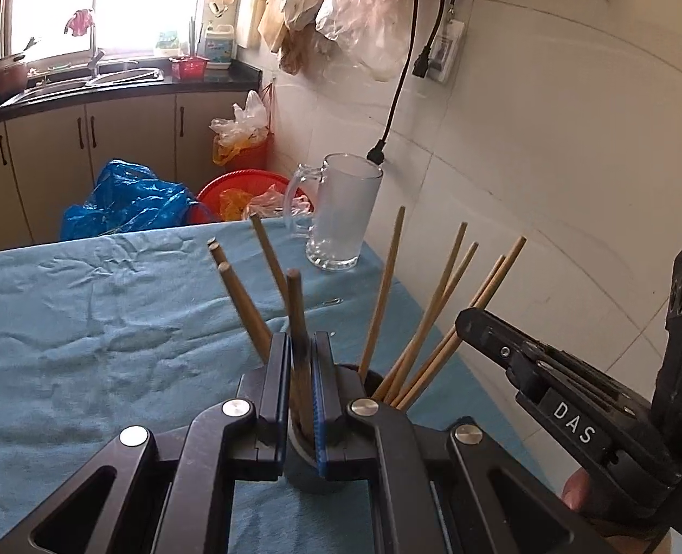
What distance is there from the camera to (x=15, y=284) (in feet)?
0.93

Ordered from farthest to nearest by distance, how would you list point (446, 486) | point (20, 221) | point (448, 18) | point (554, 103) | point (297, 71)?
point (20, 221)
point (297, 71)
point (448, 18)
point (554, 103)
point (446, 486)

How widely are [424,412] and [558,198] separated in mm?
320

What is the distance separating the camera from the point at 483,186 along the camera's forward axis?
1.551ft

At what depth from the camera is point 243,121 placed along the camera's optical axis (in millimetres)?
992

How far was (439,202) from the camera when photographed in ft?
1.83

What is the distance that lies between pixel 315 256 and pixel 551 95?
41.4 cm

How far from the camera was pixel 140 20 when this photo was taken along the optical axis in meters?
1.07

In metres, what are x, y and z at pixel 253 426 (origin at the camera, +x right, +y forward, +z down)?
(-0.021, 0.077, 0.038)

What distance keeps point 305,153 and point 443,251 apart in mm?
558

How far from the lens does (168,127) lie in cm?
107.2

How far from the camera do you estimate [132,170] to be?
0.68m

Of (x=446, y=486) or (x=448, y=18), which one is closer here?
(x=446, y=486)

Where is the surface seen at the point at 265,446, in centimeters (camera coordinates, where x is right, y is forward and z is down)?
(-1.7, 7.2, 4.1)

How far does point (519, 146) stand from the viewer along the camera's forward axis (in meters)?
0.40

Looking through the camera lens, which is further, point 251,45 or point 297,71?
point 251,45

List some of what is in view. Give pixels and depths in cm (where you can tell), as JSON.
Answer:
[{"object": "cup", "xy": [304, 470], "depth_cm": 21.6}, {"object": "empty frosted glass mug", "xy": [342, 213]}, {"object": "blue cloth", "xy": [59, 339], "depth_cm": 26.5}, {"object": "tiled wall", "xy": [548, 165], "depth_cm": 37.0}, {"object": "paper clip", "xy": [330, 301], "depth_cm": 42.9}, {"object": "blue plastic bag", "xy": [125, 201], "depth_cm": 65.5}]

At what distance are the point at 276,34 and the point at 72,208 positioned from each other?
70.4 cm
